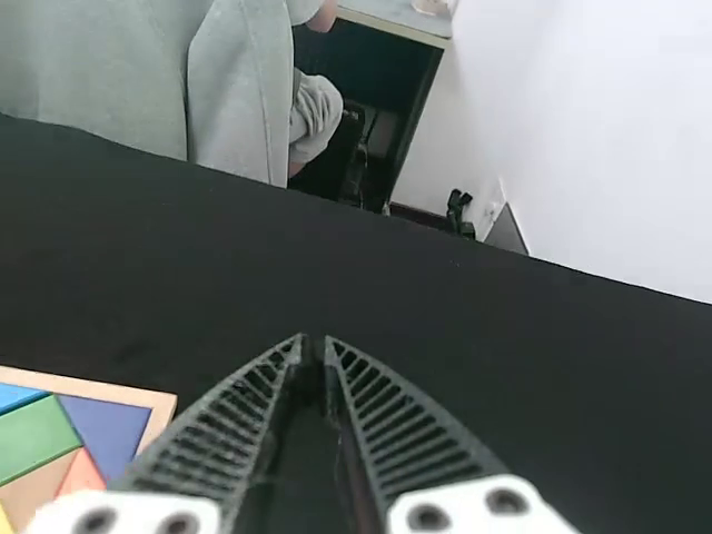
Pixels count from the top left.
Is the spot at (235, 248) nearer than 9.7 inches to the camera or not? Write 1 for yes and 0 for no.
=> 0
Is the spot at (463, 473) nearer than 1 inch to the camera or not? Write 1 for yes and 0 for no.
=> 0
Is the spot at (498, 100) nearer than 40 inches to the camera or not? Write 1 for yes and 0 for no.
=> 0
